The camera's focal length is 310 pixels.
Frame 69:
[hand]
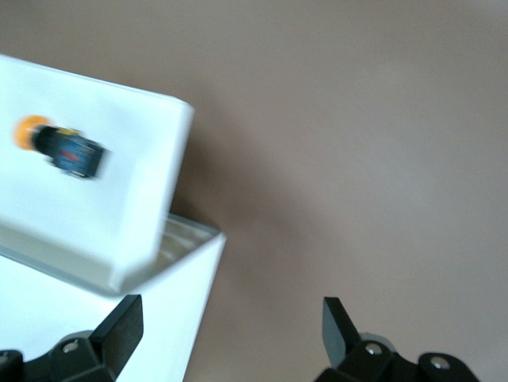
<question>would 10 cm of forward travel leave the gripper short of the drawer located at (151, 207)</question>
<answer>Yes</answer>
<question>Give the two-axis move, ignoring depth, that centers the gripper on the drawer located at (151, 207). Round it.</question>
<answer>Left by 10 cm, up by 2 cm</answer>
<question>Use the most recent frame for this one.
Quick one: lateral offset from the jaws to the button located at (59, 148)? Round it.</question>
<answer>Left by 18 cm</answer>
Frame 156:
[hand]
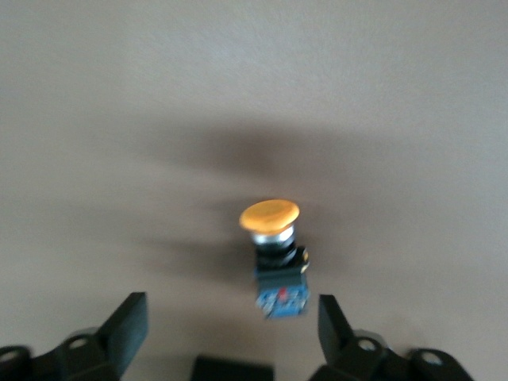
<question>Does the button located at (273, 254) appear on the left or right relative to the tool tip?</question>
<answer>Right</answer>
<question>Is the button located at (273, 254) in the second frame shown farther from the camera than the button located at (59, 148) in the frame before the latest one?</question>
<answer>No</answer>
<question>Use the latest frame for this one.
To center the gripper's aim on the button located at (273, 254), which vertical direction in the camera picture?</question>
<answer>Up</answer>
